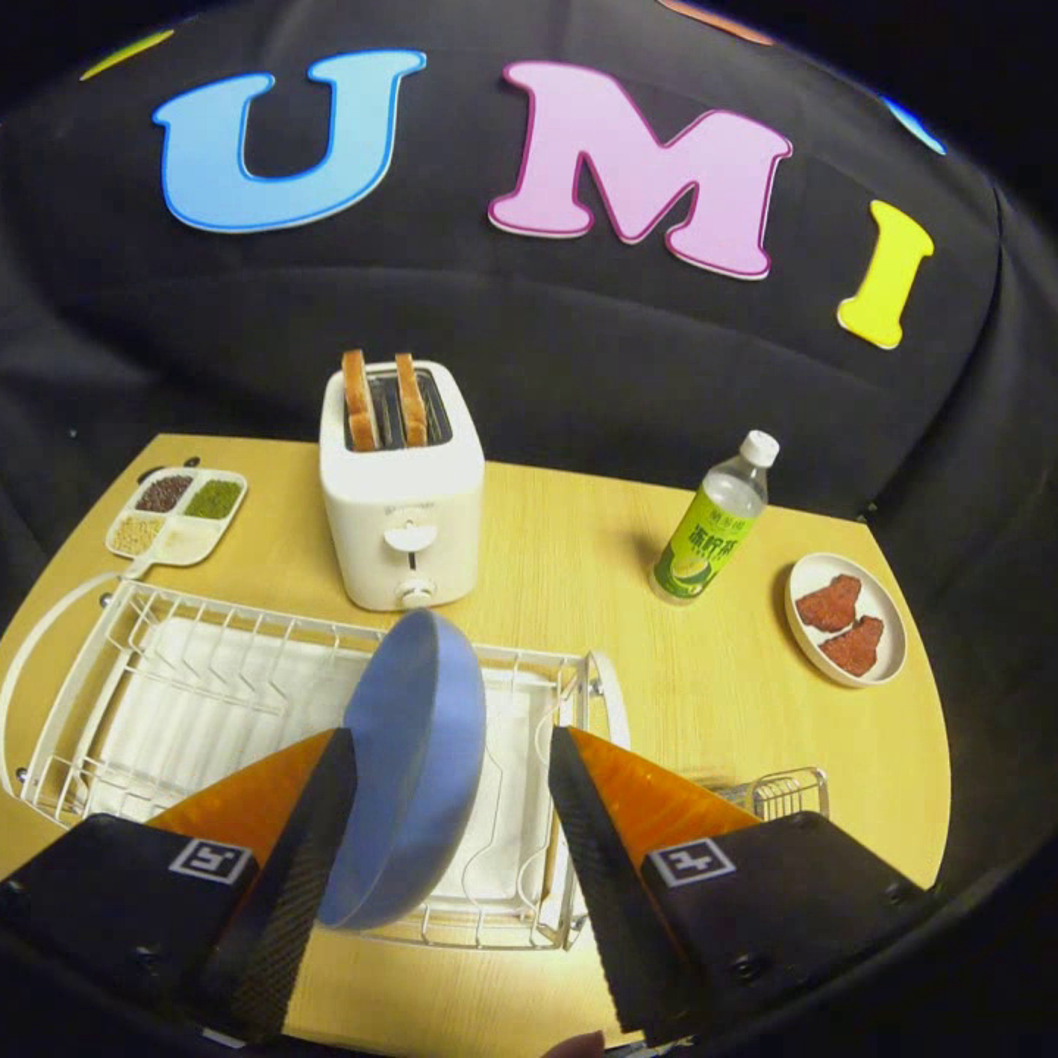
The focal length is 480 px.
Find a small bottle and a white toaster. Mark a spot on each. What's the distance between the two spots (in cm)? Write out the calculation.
Small bottle: pixel (731, 497), depth ≈ 34.7 cm
White toaster: pixel (398, 490), depth ≈ 31.6 cm
Gap across the image ≈ 25.9 cm
Depth gap = 34.7 - 31.6 = 3.1 cm
Straight-line distance = sqrt(gap across the image^2 + depth gap^2) = sqrt(25.9^2 + 3.1^2) = 26.1 cm
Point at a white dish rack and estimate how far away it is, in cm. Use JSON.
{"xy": [209, 681], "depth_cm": 34.2}
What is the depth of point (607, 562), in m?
0.476
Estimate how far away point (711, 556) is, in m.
0.383
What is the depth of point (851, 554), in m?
0.498
